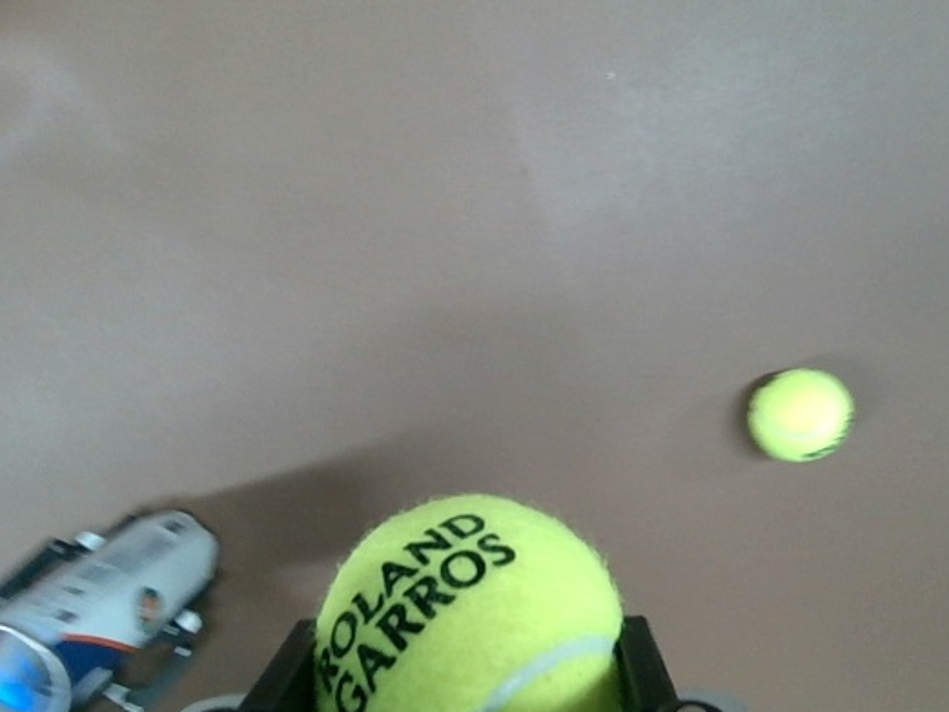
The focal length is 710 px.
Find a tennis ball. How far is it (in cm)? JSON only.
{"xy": [470, 618], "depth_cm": 12.2}
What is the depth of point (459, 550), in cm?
13.2
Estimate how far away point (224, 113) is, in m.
0.51
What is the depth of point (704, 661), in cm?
59.2
